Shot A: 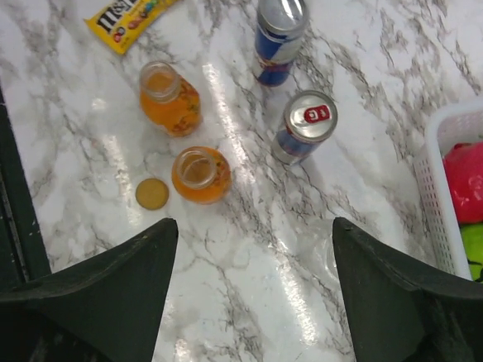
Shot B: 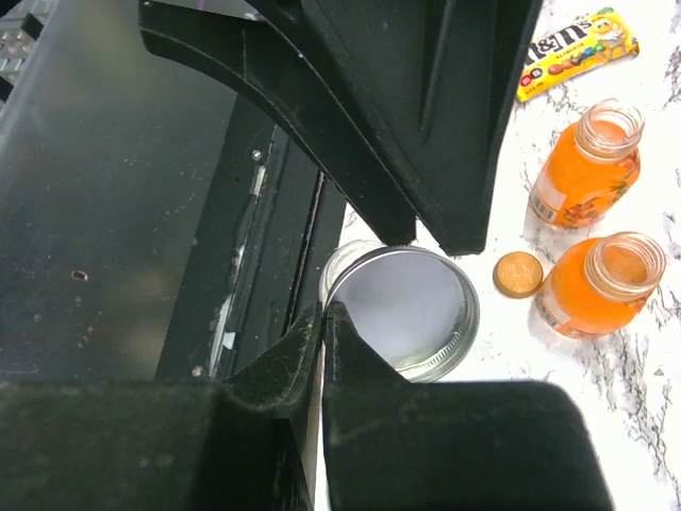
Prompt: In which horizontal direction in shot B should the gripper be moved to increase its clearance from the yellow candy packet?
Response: Left

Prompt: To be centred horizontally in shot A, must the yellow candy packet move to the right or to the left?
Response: Right

